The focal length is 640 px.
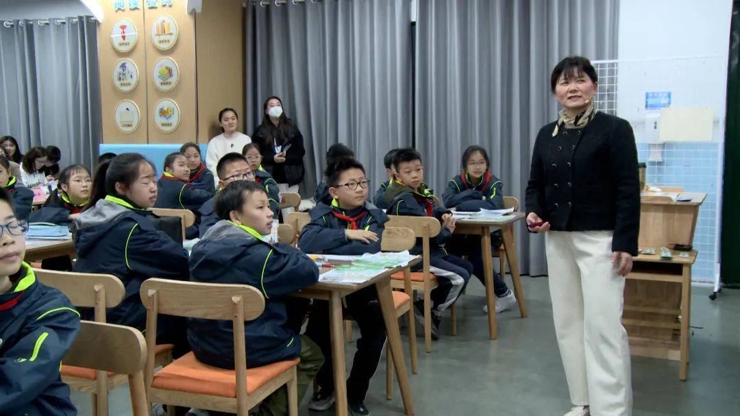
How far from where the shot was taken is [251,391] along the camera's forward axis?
1.92 meters

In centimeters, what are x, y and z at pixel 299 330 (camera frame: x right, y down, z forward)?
(-31, 53, 279)

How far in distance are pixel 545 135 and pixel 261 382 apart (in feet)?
4.63

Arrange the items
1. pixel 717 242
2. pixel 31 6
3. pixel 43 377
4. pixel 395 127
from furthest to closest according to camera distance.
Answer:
pixel 31 6, pixel 395 127, pixel 717 242, pixel 43 377

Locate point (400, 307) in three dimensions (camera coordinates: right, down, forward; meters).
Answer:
(0.14, 0.46, 2.97)

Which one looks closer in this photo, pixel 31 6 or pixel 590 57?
pixel 590 57

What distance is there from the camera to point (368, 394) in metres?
2.95

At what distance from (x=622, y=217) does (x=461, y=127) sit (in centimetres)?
353

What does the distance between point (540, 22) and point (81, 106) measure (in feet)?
16.0

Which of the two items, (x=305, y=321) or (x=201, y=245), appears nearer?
(x=201, y=245)

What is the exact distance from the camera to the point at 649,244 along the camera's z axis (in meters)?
3.37

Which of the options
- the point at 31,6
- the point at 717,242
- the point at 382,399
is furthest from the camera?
the point at 31,6

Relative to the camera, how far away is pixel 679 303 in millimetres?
3361

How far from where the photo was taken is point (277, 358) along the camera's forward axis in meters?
2.10

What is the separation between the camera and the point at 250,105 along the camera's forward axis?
21.4ft

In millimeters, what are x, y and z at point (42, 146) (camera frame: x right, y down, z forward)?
(-3604, -678, 7090)

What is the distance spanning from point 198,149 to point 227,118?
2.61 feet

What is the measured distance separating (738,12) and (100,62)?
5.63 metres

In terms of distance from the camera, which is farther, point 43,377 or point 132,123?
point 132,123

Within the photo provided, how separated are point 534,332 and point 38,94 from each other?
6.07 metres

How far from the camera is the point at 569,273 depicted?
2.44m

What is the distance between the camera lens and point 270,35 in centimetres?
638

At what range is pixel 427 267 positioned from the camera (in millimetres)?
3439
